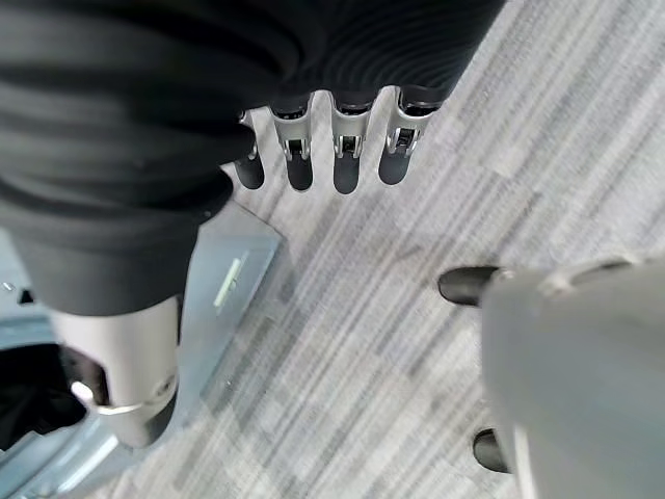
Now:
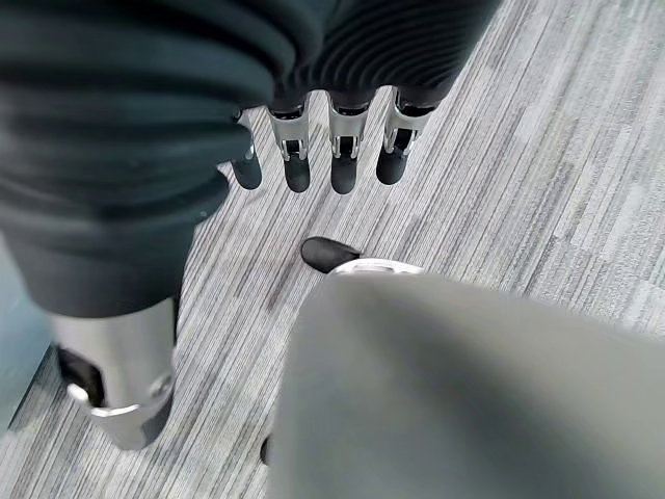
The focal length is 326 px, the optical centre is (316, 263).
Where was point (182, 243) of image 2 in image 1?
on the gripper
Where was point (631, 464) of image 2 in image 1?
out of view
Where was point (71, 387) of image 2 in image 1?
on the gripper
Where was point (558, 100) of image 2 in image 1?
out of view
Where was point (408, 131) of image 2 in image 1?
on the gripper
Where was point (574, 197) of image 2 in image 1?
out of view
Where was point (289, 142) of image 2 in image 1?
on the gripper
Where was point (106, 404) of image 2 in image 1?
on the gripper
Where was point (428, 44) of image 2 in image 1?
on the gripper
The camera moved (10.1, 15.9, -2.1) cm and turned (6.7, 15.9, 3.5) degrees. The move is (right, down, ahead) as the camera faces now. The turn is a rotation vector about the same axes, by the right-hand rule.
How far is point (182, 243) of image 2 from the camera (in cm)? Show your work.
In image 1: it moves with the camera, so can't triangulate
Depth by eye: about 6.5 cm
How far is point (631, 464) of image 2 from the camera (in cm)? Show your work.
In image 1: out of view, so can't triangulate
Depth by eye: about 7.6 cm
